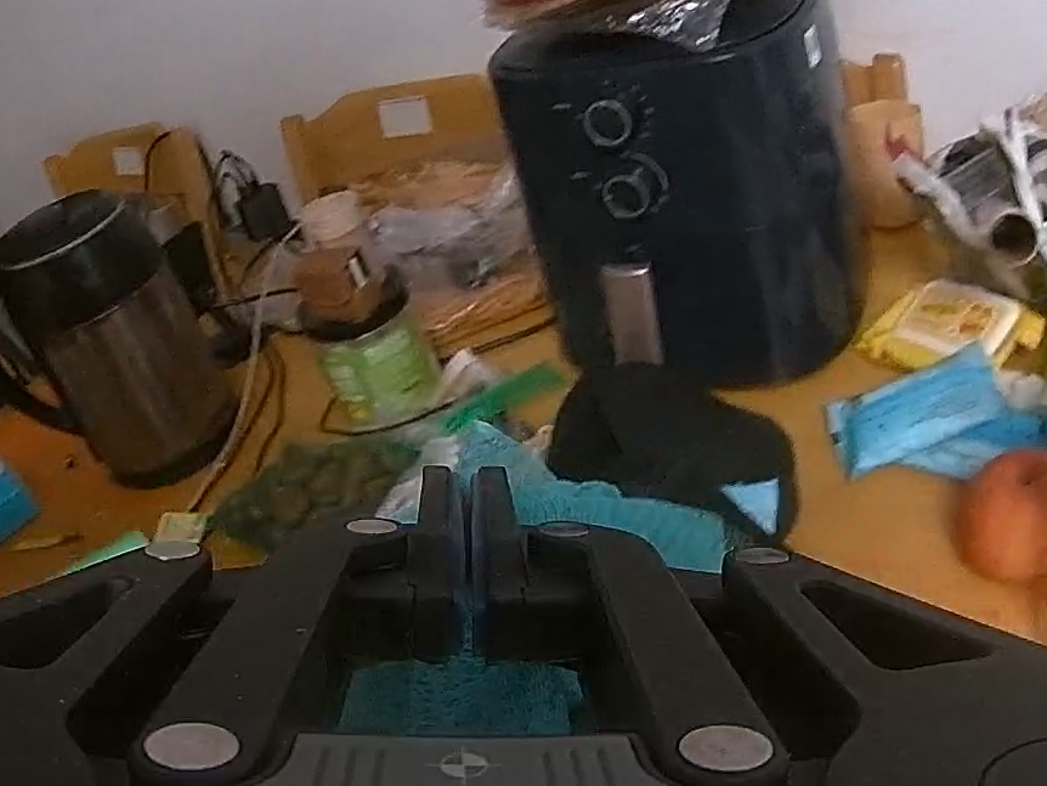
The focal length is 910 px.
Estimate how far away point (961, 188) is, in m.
0.617
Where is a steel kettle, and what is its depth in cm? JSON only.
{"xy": [79, 276], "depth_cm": 70.0}
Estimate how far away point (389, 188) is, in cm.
102.7
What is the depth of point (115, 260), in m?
0.717
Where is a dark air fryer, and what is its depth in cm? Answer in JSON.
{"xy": [686, 184], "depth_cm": 57.5}
